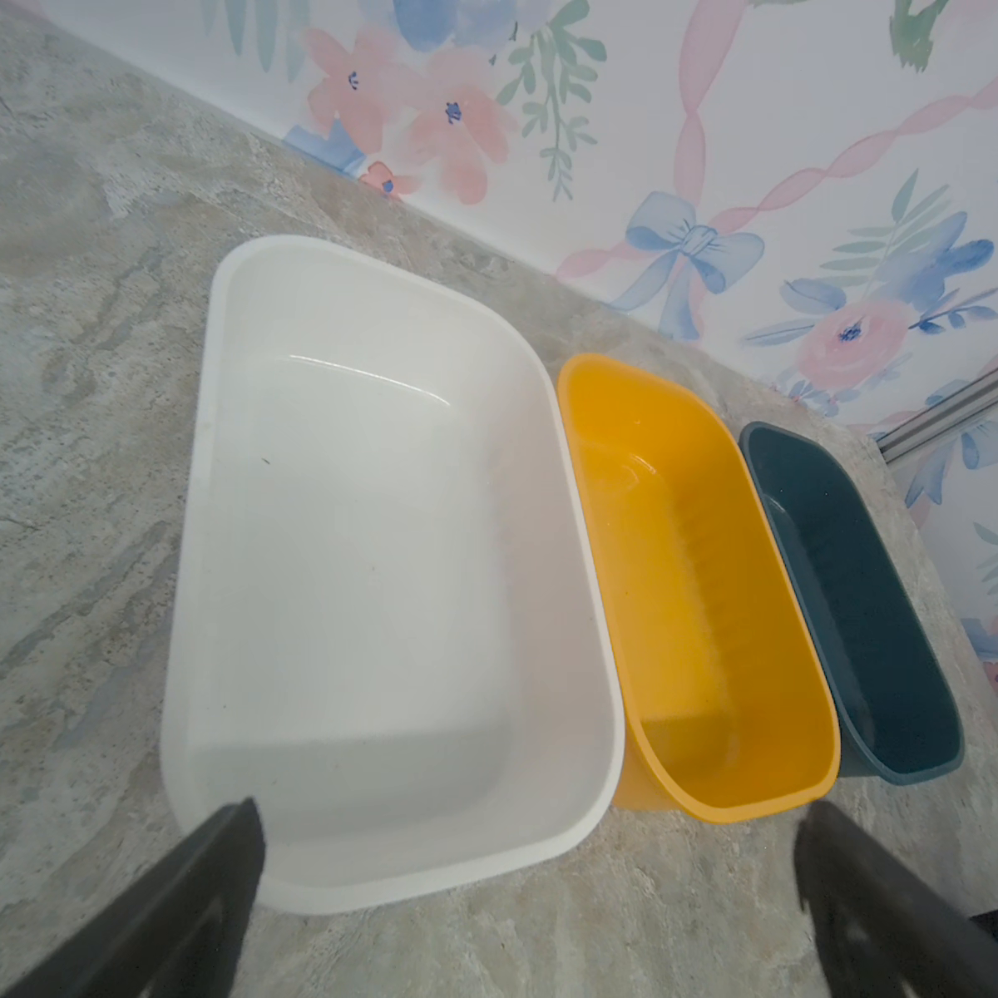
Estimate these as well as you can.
Which way along the left-right axis of the frame is the smooth yellow-orange plastic tub at (732, 746) from the hand?
A: right
B: left
Answer: A
Is the white translucent plastic tub at (393, 691) farther from the gripper's fingertips than 22 cm, taking the shortest straight path?
A: Yes
B: No
Answer: B
Would the fingertips overshoot the level of the smooth yellow-orange plastic tub at (732, 746) were the gripper moved 11 cm forward along its axis?
A: No
B: Yes
Answer: A
